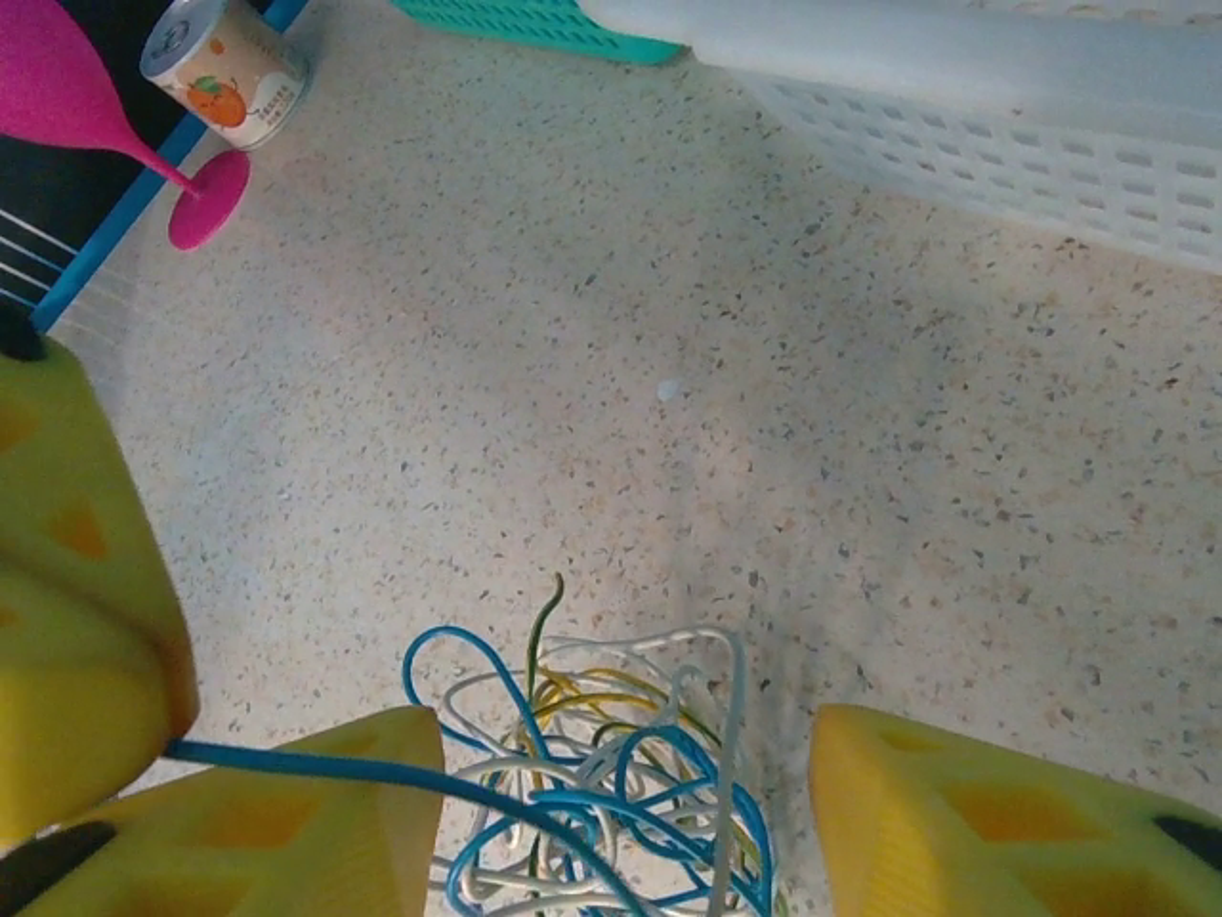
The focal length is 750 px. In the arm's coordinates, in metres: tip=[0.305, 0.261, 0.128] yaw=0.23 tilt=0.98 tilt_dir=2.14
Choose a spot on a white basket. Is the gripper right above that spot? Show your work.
White basket: at (1072, 119)
Spot straight below the gripper: (833, 780)
Gap right in the picture ≈ 0.070 m
Gap up in the picture ≈ 0.083 m
Picture right, in the arm's axes = (cos(yaw), sin(yaw)) = (cos(0.23), sin(0.23)) = (0.974, 0.228)
Picture up, in the arm's axes = (-sin(yaw), cos(yaw)) = (-0.228, 0.974)
Move = gap right × picture right + gap up × picture up = 0.070 × (0.974, 0.228) + 0.083 × (-0.228, 0.974) = (0.049, 0.097) m
Target = tip + move = (0.305, 0.261) + (0.049, 0.097) = (0.354, 0.358) m
Distance to move = √(0.049² + 0.097²) = 0.109 m
Lined up (within 0.02 m)? 0.109 ≥ 0.02, so no
